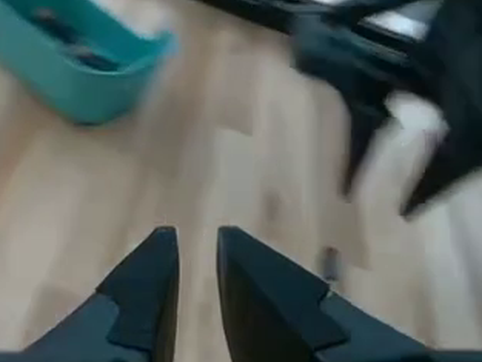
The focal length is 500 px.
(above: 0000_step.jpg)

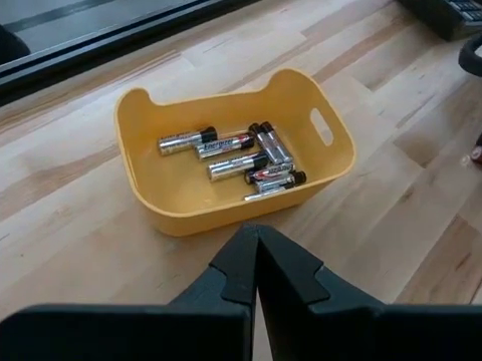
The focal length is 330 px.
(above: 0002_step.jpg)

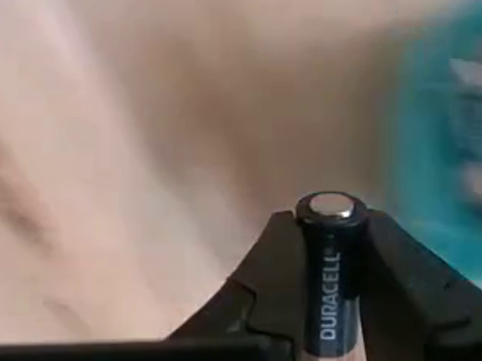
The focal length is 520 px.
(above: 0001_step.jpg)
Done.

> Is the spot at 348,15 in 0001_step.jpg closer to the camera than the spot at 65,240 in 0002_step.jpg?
Yes.
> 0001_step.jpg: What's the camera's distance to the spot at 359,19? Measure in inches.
7.3 inches.
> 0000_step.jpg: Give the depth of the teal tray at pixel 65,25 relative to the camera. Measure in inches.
16.2 inches.
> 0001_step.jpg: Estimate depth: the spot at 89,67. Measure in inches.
7.2 inches.
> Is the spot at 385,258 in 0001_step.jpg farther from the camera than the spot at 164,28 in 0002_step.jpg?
No.
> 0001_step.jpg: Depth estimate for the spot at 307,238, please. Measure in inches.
3.6 inches.
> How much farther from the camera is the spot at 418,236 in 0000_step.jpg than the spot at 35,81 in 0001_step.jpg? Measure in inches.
9.9 inches.
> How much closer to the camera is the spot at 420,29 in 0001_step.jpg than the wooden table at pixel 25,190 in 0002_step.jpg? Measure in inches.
1.4 inches.
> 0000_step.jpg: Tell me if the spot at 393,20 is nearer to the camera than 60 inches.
Yes.
